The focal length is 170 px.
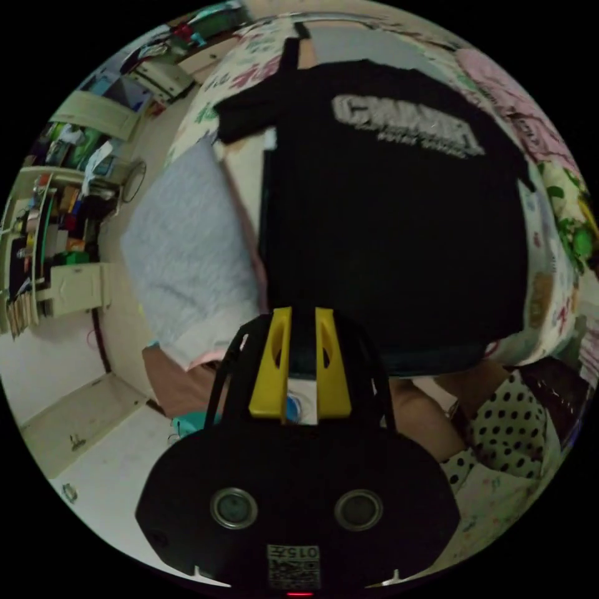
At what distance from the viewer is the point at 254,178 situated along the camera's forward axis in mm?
248

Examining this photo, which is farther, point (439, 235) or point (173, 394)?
point (173, 394)

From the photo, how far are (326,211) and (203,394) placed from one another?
70.8cm

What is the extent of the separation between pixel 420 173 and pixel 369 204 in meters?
0.116

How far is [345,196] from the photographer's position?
233mm

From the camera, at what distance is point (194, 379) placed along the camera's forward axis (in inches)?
20.93

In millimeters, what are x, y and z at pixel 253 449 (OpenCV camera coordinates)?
(-16, 46, 43)

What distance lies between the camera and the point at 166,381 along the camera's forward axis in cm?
54.6

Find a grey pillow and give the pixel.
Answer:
(187, 249)

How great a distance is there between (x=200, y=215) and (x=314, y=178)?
18.6 centimetres

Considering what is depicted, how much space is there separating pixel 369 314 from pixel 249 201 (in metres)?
0.279

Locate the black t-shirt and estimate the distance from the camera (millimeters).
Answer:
[387, 238], 247 millimeters

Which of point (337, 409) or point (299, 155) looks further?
point (299, 155)

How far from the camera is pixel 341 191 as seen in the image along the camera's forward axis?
232mm

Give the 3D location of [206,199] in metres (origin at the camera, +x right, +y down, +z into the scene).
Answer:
(-0.146, -0.160, 0.214)

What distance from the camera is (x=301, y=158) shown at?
0.228m

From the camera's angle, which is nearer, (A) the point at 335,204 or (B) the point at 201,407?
(A) the point at 335,204

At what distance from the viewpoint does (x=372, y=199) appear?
0.228 m

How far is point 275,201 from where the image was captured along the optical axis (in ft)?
0.817
